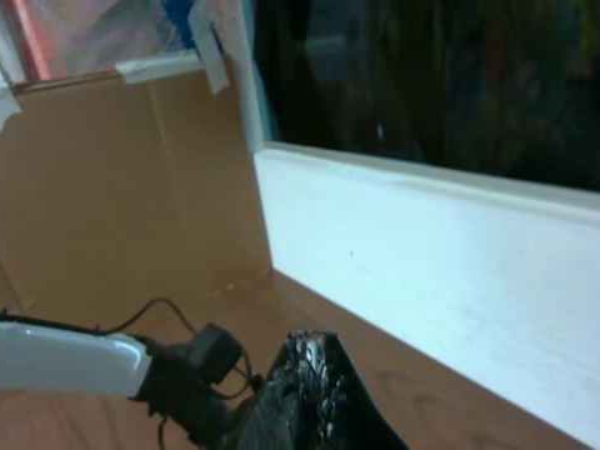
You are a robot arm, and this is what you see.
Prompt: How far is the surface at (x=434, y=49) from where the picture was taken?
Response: 25.5 in

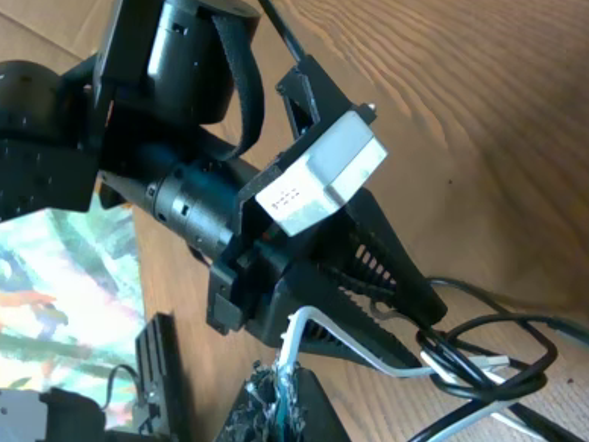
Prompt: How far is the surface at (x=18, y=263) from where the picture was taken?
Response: 37.6 in

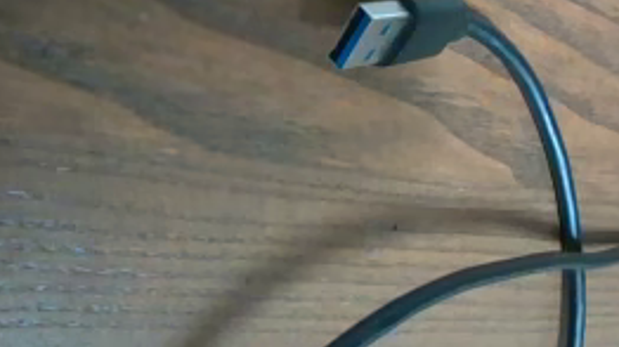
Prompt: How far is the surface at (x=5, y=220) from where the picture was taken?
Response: 4.7 in

